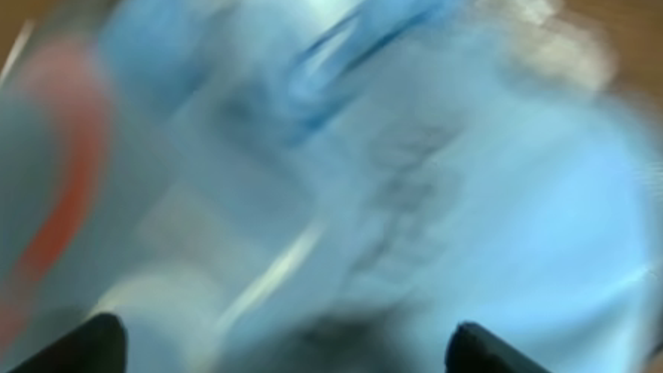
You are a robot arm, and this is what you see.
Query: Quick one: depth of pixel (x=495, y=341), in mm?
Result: 84
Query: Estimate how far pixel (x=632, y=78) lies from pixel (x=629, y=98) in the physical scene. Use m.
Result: 0.013
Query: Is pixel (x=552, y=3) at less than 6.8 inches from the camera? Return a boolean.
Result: false
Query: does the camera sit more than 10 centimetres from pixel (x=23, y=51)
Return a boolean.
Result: true
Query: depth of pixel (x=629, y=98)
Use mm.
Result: 288
